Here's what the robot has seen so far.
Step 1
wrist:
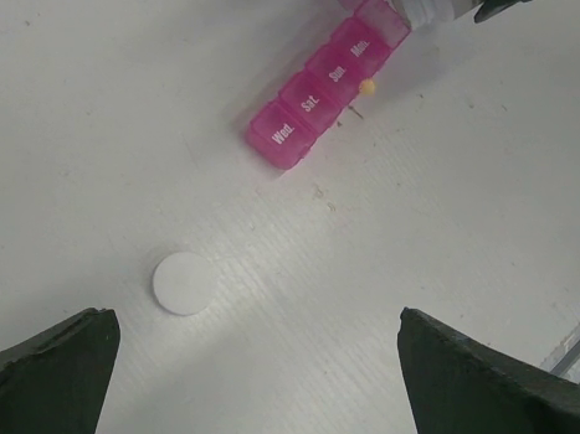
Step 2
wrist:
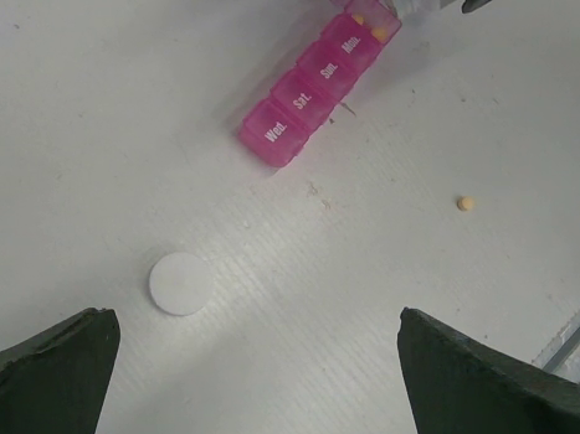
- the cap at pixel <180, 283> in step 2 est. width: 0.039 meters
